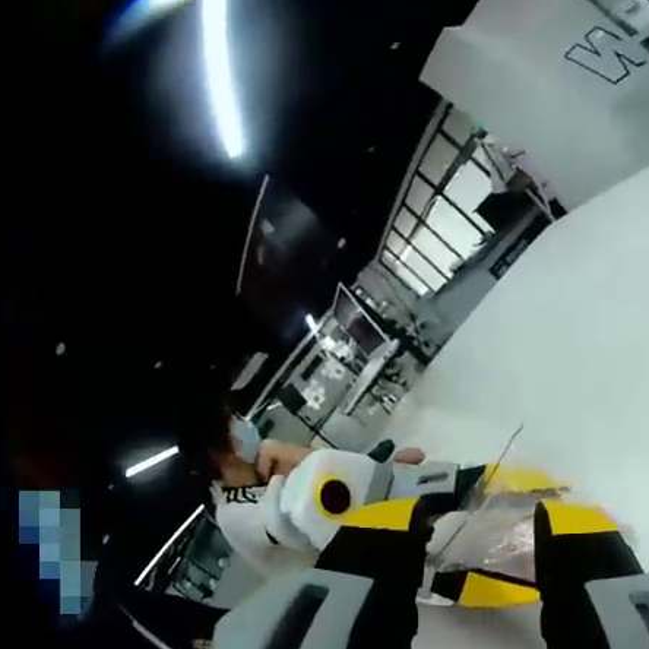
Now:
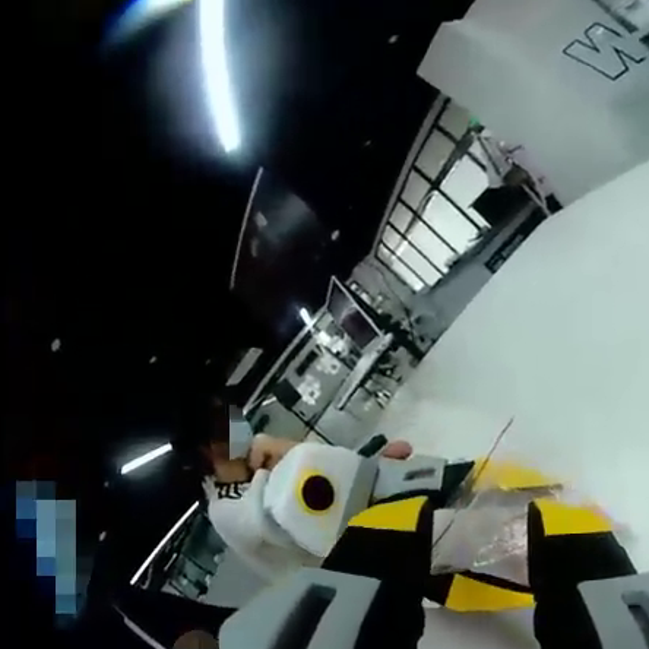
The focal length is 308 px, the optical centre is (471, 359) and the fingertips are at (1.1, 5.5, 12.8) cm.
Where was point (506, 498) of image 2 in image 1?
[516, 500]
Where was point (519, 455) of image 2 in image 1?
[528, 460]
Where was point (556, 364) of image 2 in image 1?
[560, 371]
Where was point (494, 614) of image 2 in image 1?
[498, 611]
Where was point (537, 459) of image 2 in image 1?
[544, 464]
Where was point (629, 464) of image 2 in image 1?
[632, 468]
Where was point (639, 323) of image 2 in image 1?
[641, 329]
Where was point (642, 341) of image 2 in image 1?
[644, 347]
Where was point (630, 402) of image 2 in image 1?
[633, 408]
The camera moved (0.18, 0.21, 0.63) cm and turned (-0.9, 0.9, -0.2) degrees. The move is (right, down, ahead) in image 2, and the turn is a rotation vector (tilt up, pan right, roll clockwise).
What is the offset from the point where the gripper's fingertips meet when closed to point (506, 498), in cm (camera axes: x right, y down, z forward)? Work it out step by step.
Match in image 1: (516, 500)
Lens distortion: small
Corrected for the turn = (516, 500) rotated by (0.9, -0.9, 0.2) degrees = (510, 494)
Shift in x = 510 - 506 = 4 px, too small to triangulate
Estimated depth ≈ 13.4 cm
Right of the camera ≈ 1.7 cm
Down from the camera ≈ 6.5 cm
Offset = (right, down, depth) - fingertips = (1.7, 6.5, 13.4) - (1.1, 5.5, 12.8) = (0.6, 1.0, 0.6) cm
Would the fingertips close on that exact spot? maybe
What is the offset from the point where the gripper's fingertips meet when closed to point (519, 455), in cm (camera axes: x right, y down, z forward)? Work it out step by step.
Match in image 1: (528, 460)
Lens distortion: small
Corrected for the turn = (528, 460) rotated by (0.9, -0.9, 0.2) degrees = (522, 455)
Shift in x = 522 - 519 = 3 px, too small to triangulate
Estimated depth ≈ 28.7 cm
Right of the camera ≈ 4.7 cm
Down from the camera ≈ 9.3 cm
Offset = (right, down, depth) - fingertips = (4.7, 9.3, 28.7) - (1.1, 5.5, 12.8) = (3.6, 3.8, 15.9) cm
Would the fingertips close on that exact spot? no
